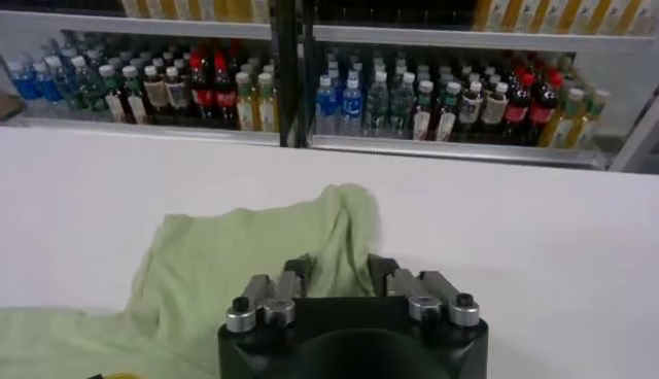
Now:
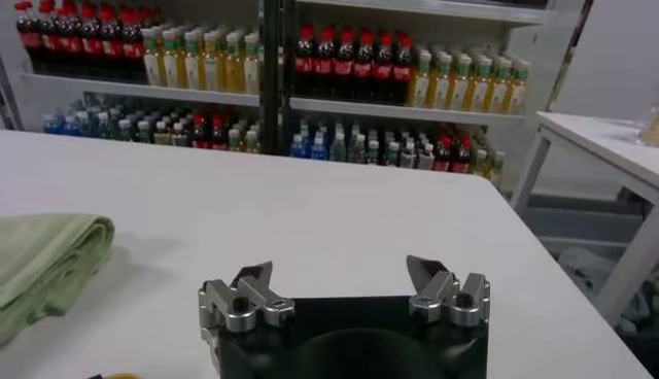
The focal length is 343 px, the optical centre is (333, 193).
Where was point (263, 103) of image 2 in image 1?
[277, 33]
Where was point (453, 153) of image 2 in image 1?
[534, 95]
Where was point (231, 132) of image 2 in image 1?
[239, 76]
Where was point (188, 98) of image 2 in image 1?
[179, 33]
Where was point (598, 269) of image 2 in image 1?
out of view
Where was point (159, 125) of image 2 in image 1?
[148, 71]
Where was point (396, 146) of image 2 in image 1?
[457, 88]
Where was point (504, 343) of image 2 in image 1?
out of view
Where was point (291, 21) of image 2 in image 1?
out of view
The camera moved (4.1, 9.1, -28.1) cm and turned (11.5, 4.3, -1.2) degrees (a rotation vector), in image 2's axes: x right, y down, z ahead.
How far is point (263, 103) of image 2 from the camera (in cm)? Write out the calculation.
Match in image 1: (277, 33)
Lens distortion: small
With the camera's turn undone = (277, 33) rotated by (-11.5, -4.3, 1.2) degrees = (257, 108)
Shift in x = 257 - 263 = -6 px, too small to triangulate
Depth by eye: about 118.4 cm
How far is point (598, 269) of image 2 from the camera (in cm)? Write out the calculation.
Match in image 1: out of view, so can't triangulate
Depth by eye: about 118.6 cm
